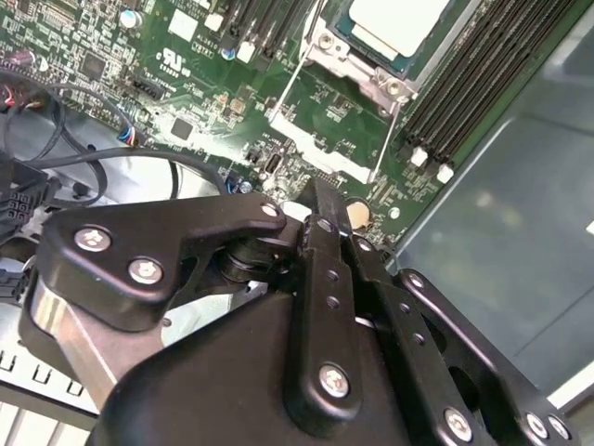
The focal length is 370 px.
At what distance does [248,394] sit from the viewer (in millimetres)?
60

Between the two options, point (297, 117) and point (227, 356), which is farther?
point (297, 117)

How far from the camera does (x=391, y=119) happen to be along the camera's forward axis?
0.744 ft

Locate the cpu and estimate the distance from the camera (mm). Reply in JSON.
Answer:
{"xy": [400, 23], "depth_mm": 196}

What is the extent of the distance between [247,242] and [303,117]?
139 mm

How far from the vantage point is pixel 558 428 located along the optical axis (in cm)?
8.2

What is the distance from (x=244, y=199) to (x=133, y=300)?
0.180ft

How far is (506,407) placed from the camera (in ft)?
0.273

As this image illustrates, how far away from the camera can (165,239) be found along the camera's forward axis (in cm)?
8.0

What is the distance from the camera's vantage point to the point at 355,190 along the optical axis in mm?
247

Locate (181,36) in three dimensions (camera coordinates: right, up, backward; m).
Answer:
(-0.064, 0.104, -0.206)

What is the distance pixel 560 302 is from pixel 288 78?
0.174m

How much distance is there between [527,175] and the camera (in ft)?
0.612

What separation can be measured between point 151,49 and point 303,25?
0.087 m

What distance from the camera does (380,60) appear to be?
8.16 inches

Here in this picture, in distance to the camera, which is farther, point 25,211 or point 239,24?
point 239,24

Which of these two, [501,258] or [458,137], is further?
[458,137]

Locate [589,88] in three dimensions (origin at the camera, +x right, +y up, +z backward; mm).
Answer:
(143, 64, -177)
